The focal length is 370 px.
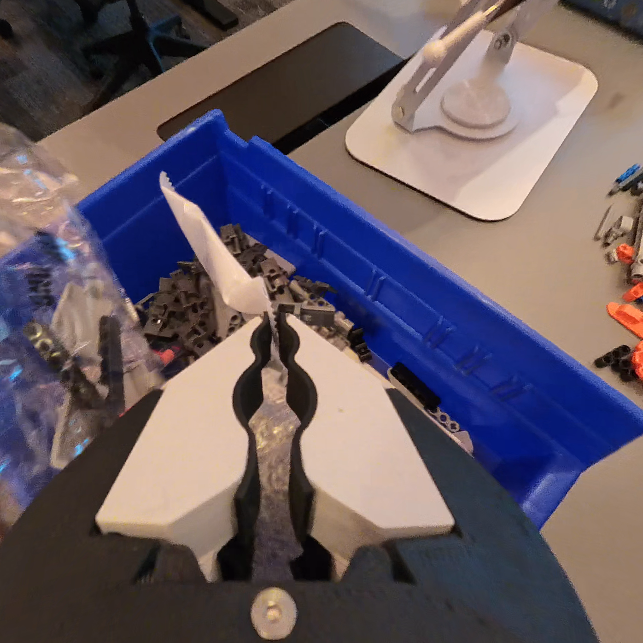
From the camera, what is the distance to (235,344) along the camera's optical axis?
0.360 feet

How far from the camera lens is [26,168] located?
0.408 ft

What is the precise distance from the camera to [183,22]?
1.640 meters

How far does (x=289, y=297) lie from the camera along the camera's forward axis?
27.3 centimetres

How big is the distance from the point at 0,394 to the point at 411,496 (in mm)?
119

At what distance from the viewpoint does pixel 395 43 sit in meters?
0.444

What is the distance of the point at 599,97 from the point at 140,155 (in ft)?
1.466

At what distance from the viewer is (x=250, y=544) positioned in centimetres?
17.5

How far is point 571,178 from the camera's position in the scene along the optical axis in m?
0.373

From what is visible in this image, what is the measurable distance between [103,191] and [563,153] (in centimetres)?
39.1

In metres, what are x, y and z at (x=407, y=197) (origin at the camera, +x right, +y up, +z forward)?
(0.071, 0.106, 0.353)

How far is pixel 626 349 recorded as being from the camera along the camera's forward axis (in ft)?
0.965

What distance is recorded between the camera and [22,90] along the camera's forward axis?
1433mm

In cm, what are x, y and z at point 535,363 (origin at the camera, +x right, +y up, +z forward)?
(9.8, -2.2, 18.9)

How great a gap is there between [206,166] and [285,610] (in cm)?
26.0

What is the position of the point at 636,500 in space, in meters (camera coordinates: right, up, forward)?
(0.196, -0.117, 0.254)
